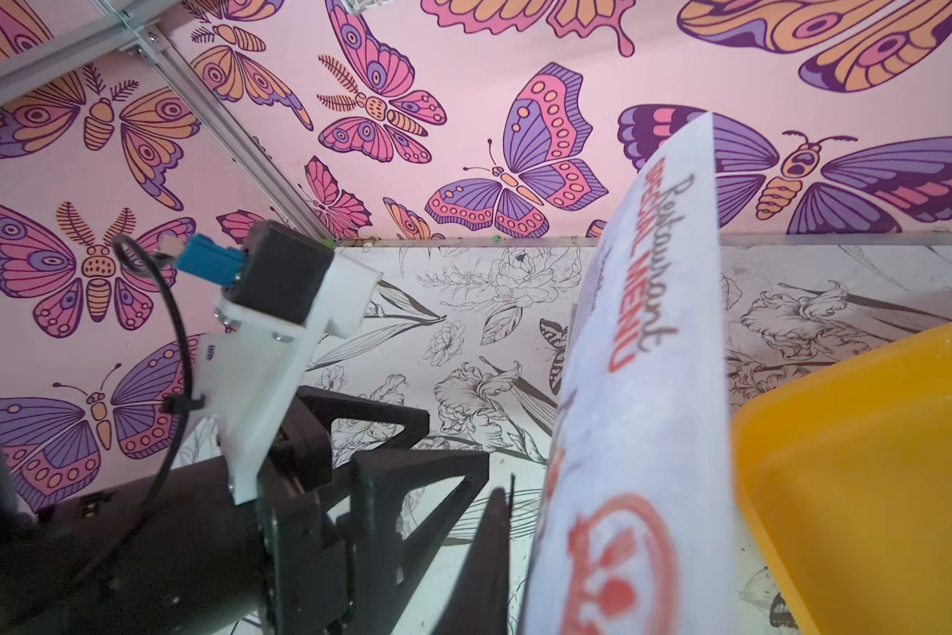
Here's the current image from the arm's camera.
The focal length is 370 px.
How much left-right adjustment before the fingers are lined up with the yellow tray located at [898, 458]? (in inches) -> From here, 10.6 in right.
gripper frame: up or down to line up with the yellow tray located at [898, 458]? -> You'd move down.
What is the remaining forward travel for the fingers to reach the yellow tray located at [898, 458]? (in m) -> Something like 0.131 m.
